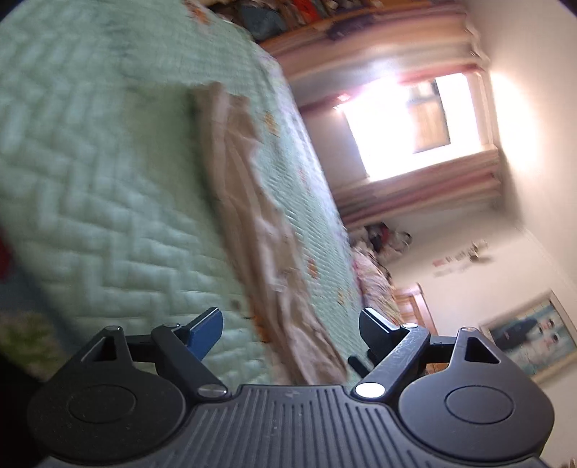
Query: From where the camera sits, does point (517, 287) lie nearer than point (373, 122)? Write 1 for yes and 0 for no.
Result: 1
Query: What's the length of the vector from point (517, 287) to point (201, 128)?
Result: 2.79 metres
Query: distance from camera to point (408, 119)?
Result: 2.72 metres
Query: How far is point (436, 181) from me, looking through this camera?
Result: 2.58 metres
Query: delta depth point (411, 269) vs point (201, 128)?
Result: 2.44 metres
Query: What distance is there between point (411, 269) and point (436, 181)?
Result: 1.00 metres
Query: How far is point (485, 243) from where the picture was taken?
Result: 2.30 metres
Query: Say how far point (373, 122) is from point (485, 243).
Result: 1.72 metres
